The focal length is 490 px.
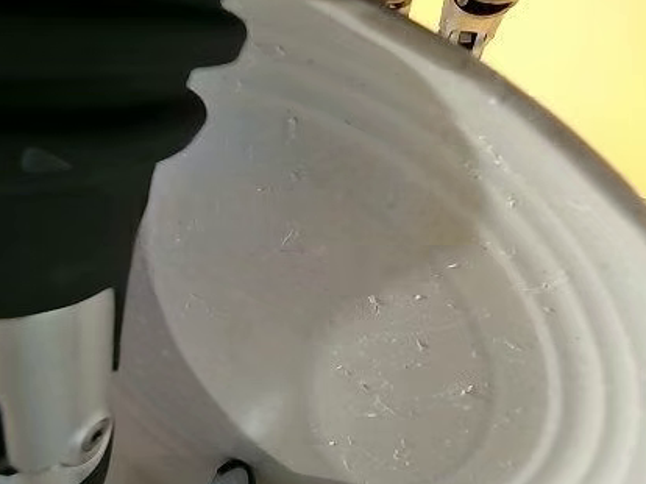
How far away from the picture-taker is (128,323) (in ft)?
0.478

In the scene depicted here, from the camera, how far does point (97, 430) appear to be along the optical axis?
94 millimetres

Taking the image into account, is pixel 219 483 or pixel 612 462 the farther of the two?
pixel 219 483

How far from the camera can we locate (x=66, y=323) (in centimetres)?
7.4

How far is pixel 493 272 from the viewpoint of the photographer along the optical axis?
0.095m

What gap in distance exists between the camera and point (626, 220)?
78 mm

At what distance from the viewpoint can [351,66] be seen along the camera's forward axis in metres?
0.079

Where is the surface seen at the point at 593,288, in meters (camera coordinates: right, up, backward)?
(0.046, -0.008, -0.087)

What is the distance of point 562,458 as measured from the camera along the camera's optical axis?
10.6 cm

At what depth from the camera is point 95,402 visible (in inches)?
3.52

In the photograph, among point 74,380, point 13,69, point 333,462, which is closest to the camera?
point 13,69

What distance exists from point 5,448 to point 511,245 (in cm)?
9.2

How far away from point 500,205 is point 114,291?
65 mm

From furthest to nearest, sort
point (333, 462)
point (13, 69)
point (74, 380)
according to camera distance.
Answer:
1. point (333, 462)
2. point (74, 380)
3. point (13, 69)

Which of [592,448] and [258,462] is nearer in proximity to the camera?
[592,448]

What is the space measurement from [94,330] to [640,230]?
0.087m

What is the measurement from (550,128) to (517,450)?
76 mm

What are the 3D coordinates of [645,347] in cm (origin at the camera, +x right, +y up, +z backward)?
(5.3, -1.7, -8.3)

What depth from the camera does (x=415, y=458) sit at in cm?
13.9

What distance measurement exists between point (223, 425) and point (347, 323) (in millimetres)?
58

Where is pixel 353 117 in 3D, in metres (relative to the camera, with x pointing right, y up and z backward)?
(0.005, 0.022, -0.088)

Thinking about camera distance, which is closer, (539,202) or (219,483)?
(539,202)
